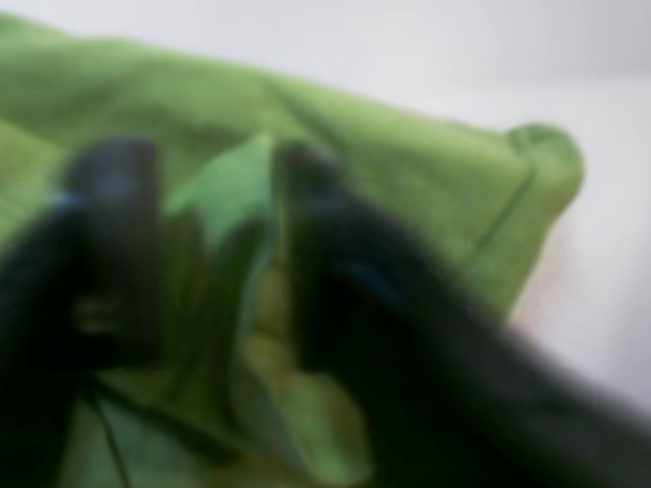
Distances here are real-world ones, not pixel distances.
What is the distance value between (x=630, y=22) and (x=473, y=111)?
0.233 ft

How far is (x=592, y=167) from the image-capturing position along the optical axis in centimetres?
18.9

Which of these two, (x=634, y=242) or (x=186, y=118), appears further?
(x=634, y=242)

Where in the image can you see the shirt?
(222,201)

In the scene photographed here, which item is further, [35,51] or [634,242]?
[634,242]

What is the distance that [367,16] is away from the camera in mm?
166

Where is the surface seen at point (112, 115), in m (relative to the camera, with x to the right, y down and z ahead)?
(-0.052, -0.031, 0.123)

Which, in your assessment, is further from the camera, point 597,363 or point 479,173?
point 597,363

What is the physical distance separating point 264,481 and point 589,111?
152mm

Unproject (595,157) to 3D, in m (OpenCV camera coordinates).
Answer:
(0.083, -0.028, 0.190)

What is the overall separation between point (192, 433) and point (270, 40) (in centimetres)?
10.8

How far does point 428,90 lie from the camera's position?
171 millimetres

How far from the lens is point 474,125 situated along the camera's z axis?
0.574ft

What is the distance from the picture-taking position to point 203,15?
14.8cm

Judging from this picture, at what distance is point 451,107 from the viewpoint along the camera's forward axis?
0.568 feet

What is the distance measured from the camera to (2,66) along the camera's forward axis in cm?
11.5

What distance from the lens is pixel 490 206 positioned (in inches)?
5.85

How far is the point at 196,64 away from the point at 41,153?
4.3 cm
